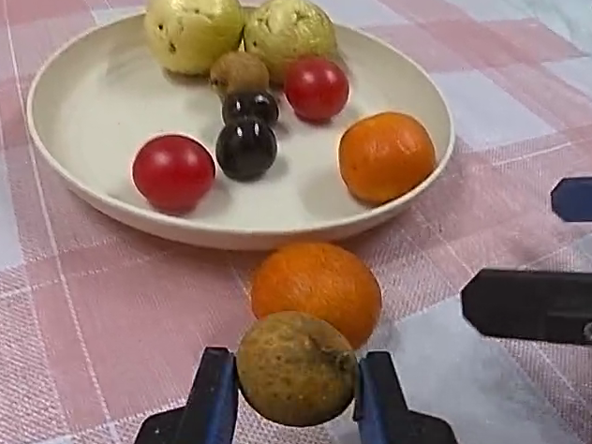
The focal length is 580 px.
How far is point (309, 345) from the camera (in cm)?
11.5
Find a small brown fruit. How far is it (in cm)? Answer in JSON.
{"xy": [299, 367], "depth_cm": 11.2}
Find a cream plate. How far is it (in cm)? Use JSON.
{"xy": [101, 96], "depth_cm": 27.8}
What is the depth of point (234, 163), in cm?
23.6
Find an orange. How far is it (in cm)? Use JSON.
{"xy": [324, 283], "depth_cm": 16.8}
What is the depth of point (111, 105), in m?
0.275
